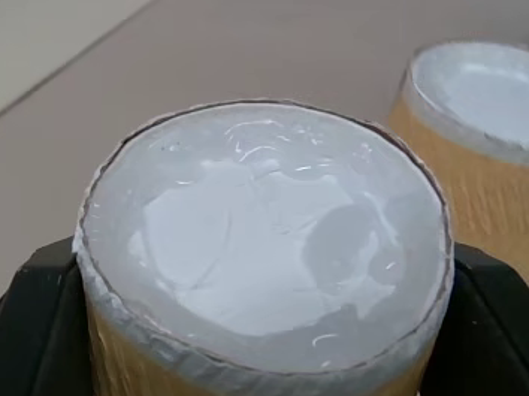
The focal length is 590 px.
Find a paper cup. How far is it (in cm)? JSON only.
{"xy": [265, 247], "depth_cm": 7.9}
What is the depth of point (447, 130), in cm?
14.4
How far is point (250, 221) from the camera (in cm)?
8.2
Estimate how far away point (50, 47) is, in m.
0.323
